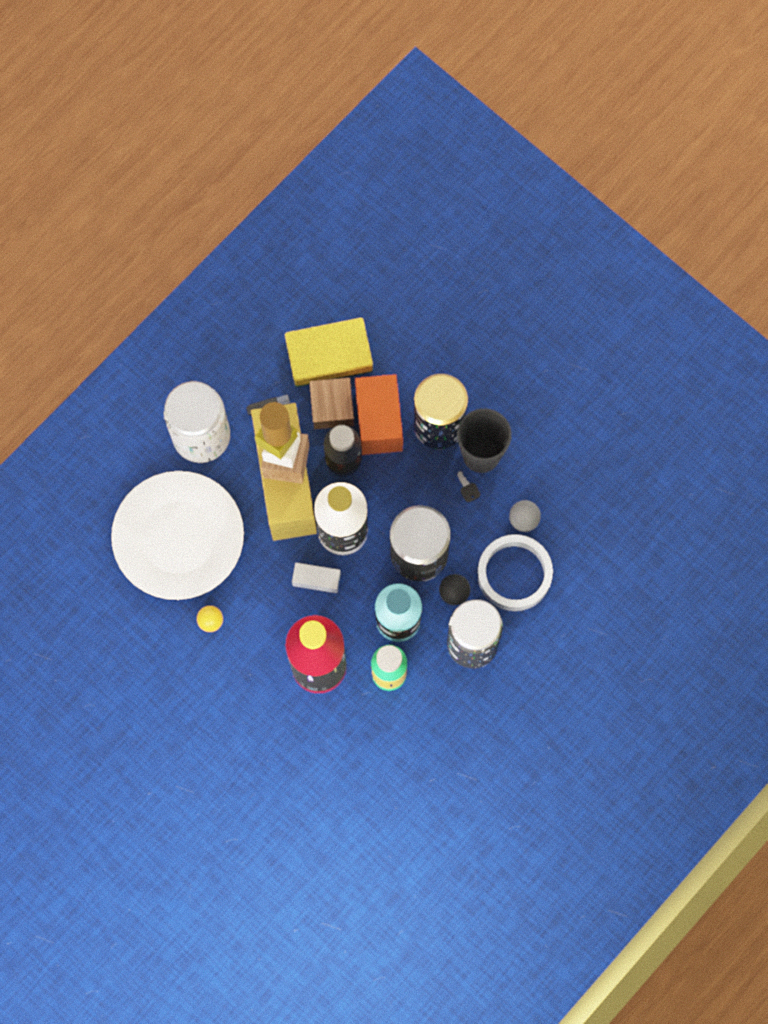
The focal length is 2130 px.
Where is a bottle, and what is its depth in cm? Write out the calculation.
Pixel: (398, 612)
Edges: (376, 612), (420, 612)
Apparent size = 420 - 376 = 44 px
True size ≈ 5.4 cm
Distance = focal length * true size / apparent size = 2130 * 5.4 / 44 = 261.4 cm
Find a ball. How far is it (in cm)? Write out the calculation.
Pixel: (525, 515)
Edges: (509, 515), (540, 515)
Apparent size = 540 - 509 = 31 px
True size ≈ 3.9 cm
Distance = focal length * true size / apparent size = 2130 * 3.9 / 31 = 268.0 cm
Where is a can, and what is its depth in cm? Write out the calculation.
Pixel: (419, 543)
Edges: (390, 543), (449, 543)
Apparent size = 449 - 390 = 59 px
True size ≈ 7.3 cm
Distance = focal length * true size / apparent size = 2130 * 7.3 / 59 = 263.5 cm
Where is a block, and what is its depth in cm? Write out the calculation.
Pixel: (316, 578)
Edges: (294, 574), (338, 581)
Apparent size = sqrt((338 - 294)^2 + (581 - 574)^2) = 45 px
True size ≈ 5.7 cm
Distance = focal length * true size / apparent size = 2130 * 5.7 / 45 = 269.8 cm
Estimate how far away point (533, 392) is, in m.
2.775
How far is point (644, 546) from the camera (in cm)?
272.4
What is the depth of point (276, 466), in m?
2.608
